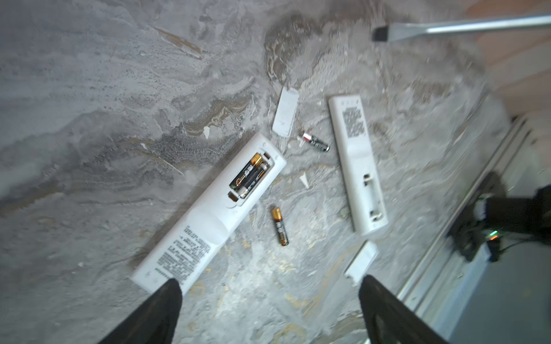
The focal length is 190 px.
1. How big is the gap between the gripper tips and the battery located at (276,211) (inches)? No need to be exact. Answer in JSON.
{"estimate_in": 5}
